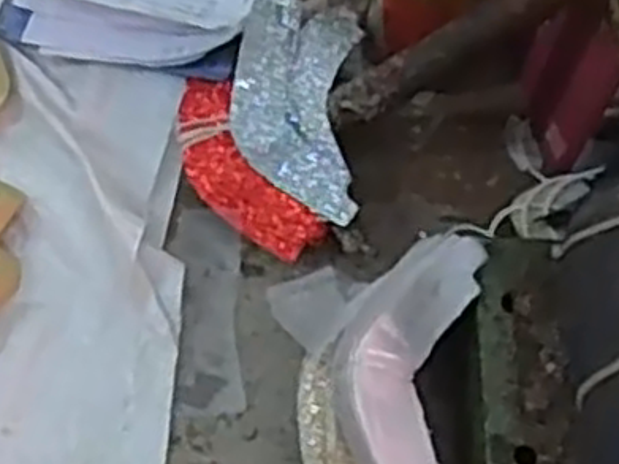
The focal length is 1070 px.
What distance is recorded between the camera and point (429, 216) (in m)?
0.605

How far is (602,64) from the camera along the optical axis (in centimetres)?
52.8

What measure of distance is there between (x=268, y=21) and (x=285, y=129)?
2.43 inches

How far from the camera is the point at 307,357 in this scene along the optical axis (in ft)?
1.702

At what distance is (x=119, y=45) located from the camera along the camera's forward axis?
24.39 inches

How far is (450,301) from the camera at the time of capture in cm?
50.4

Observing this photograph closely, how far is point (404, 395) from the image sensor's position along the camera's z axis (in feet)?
1.620

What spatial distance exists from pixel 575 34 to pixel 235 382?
9.71 inches

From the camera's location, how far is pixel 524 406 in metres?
0.486

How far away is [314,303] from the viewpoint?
52.2 cm

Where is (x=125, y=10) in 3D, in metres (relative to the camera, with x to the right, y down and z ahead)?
(-0.104, -0.125, 0.591)

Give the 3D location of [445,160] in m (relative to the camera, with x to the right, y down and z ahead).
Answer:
(0.076, -0.041, 0.623)

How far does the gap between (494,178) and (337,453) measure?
201 millimetres

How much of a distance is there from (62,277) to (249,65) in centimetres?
15.5

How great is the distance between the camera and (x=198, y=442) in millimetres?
546

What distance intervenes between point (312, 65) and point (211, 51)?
57 mm

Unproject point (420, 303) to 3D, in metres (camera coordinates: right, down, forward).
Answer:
(0.049, 0.032, 0.500)

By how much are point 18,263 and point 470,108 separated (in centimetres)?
27.3
